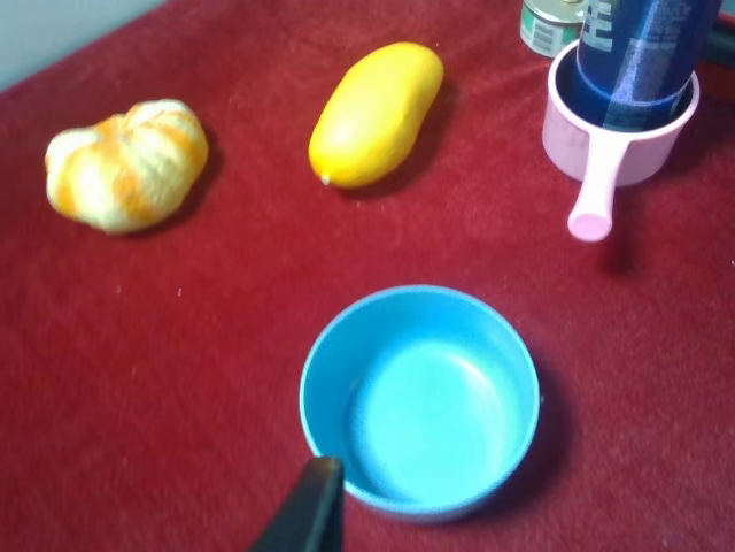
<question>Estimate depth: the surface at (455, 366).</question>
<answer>38.0 cm from the camera.</answer>
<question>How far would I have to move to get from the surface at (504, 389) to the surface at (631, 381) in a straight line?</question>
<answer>About 7.0 cm apart.</answer>
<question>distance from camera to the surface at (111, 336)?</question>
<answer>I'd estimate 41.6 cm.</answer>
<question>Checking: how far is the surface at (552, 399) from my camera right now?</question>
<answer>About 37.3 cm from the camera.</answer>
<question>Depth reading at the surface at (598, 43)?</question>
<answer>Its depth is about 37.1 cm.</answer>
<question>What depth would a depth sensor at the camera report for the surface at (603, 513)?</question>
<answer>The camera is 34.2 cm from the surface at (603, 513).</answer>
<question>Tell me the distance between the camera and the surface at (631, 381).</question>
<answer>About 37.4 cm.</answer>
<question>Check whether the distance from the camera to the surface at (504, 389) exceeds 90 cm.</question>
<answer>No.</answer>
